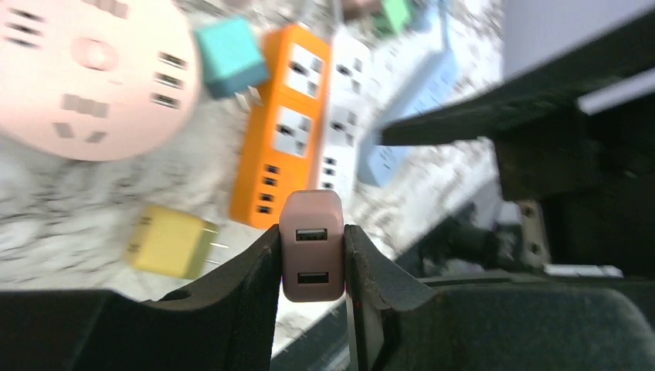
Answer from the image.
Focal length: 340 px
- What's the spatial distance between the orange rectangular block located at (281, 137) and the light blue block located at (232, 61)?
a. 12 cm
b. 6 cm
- b
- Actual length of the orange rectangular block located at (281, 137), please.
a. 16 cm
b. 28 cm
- a
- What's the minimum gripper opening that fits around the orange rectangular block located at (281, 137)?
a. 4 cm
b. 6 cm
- b
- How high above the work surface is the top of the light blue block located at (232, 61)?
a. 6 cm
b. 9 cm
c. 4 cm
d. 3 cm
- d
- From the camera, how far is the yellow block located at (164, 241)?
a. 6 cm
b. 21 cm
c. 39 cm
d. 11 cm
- b
